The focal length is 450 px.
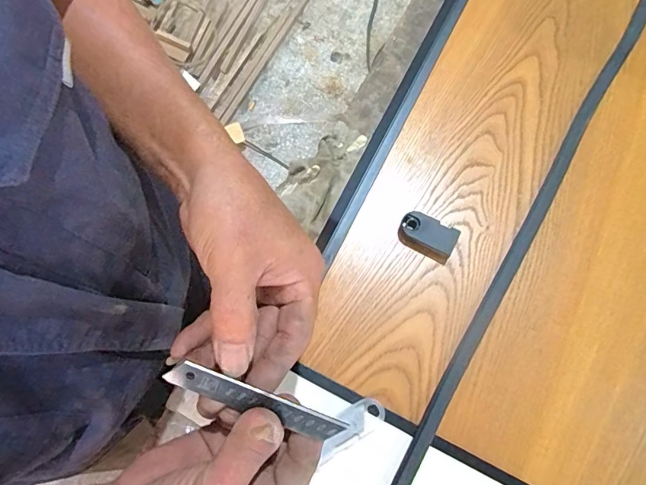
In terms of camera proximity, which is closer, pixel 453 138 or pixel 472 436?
pixel 472 436

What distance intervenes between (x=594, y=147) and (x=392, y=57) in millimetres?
287

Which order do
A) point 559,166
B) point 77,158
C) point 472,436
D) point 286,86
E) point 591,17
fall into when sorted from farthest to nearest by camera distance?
1. point 286,86
2. point 591,17
3. point 559,166
4. point 472,436
5. point 77,158

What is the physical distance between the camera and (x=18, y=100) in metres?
0.193

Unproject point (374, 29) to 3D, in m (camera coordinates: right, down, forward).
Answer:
(0.192, -0.791, 1.659)

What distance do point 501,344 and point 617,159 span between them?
213 millimetres

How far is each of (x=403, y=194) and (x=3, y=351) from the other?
12.44 inches

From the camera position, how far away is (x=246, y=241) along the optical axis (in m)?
0.245

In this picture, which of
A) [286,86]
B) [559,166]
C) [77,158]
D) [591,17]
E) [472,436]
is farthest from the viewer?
[286,86]

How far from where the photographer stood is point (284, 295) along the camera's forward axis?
26.5 centimetres

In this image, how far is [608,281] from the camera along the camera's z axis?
15.34 inches

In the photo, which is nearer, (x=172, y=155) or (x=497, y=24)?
(x=172, y=155)

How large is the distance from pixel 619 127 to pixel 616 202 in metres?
0.078

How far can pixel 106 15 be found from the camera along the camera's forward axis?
29.9 cm

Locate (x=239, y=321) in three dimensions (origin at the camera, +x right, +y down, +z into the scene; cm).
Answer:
(-4.4, 4.2, 23.7)

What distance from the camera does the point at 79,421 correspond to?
0.315 m

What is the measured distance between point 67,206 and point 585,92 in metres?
0.459

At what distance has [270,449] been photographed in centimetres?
24.4

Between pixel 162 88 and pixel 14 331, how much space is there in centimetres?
16.5

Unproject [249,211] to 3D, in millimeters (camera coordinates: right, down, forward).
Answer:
(-41, -17, 252)

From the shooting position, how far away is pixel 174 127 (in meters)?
0.278

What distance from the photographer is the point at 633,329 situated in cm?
37.8

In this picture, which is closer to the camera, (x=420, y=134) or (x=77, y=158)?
(x=77, y=158)
